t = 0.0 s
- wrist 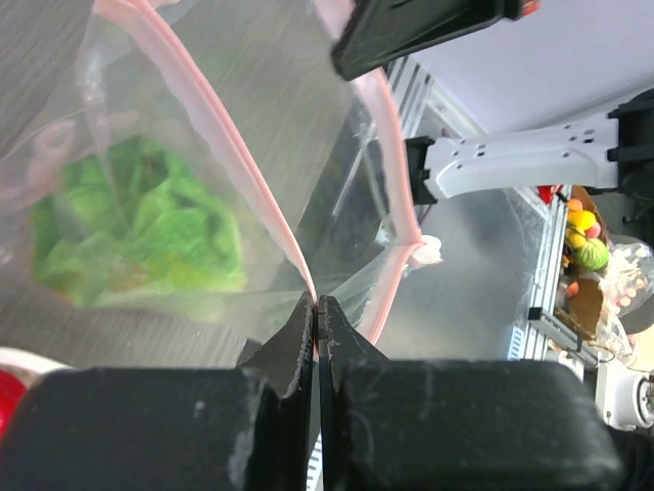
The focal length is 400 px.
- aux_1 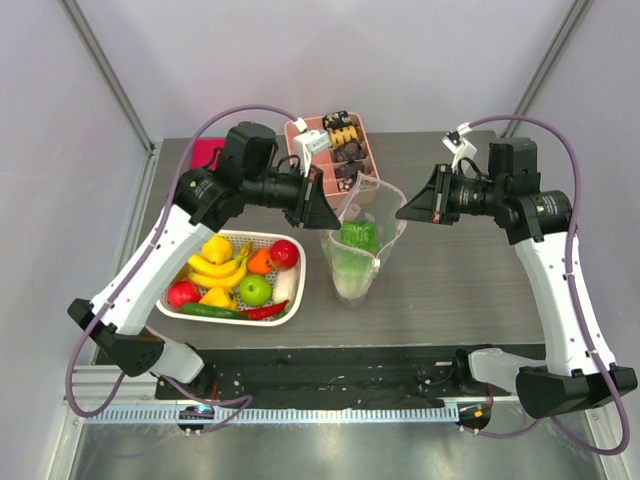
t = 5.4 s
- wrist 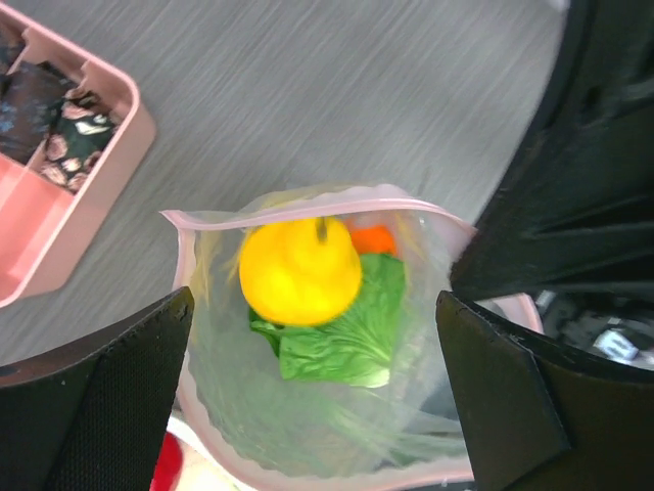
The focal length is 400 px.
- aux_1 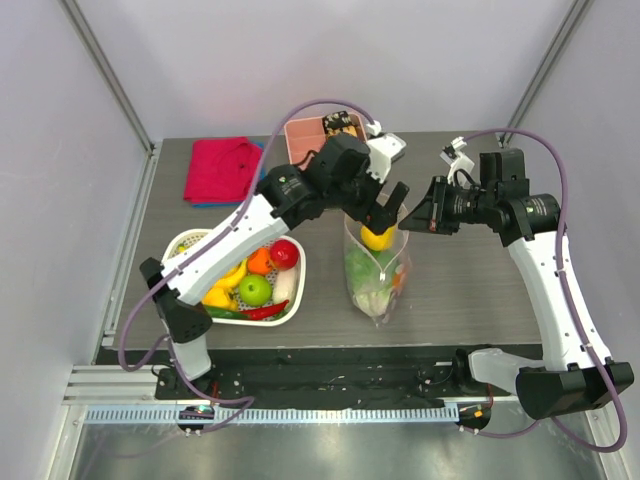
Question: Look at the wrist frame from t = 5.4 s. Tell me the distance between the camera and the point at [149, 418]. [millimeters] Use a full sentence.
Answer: In camera coordinates, the point at [149, 418] has a depth of 111mm.

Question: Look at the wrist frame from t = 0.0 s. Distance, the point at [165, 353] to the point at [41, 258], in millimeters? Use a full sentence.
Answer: Measured in 3D, the distance from the point at [165, 353] to the point at [41, 258] is 156mm.

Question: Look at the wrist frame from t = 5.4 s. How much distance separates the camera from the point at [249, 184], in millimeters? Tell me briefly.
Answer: The point at [249, 184] sits 445mm from the camera.

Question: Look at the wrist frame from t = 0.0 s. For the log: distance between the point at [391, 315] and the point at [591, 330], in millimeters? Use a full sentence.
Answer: A string stretched from the point at [391, 315] to the point at [591, 330] would measure 815mm.

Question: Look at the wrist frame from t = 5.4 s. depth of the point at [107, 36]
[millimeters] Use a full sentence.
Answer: Seen from the camera, the point at [107, 36] lies at a depth of 442mm.

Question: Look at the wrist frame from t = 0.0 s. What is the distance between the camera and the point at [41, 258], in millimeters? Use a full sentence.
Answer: The image puts the point at [41, 258] at a depth of 392mm.

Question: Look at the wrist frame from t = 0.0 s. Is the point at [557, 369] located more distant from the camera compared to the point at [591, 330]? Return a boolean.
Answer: false

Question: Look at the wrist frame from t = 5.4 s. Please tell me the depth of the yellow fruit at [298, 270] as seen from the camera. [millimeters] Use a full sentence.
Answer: The yellow fruit at [298, 270] lies at roughly 227mm from the camera.

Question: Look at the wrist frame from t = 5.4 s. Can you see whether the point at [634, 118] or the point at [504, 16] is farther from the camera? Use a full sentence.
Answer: Of the two, the point at [634, 118] and the point at [504, 16], the farther is the point at [504, 16].

